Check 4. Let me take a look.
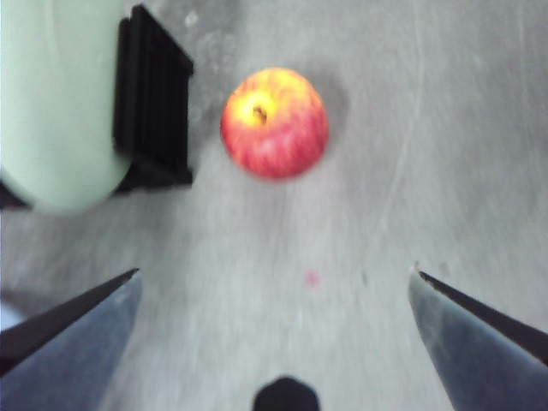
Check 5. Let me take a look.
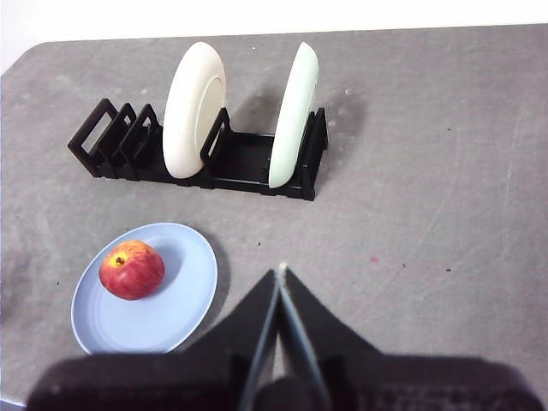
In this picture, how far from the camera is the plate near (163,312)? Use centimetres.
50.6

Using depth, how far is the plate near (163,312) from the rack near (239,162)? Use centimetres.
26.0

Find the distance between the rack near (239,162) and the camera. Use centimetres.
63.4

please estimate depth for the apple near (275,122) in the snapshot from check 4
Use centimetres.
25.0

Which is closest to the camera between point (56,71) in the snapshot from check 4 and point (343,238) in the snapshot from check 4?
point (56,71) in the snapshot from check 4

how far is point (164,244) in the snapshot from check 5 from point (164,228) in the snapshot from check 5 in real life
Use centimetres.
2.4

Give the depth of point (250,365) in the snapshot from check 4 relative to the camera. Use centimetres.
28.1

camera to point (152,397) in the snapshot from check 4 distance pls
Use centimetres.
29.6

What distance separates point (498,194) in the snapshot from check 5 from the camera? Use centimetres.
53.2

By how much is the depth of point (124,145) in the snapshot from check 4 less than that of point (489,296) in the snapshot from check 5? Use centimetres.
19.7

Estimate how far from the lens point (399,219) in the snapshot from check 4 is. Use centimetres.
27.6

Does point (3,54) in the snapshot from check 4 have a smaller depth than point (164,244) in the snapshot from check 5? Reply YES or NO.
YES

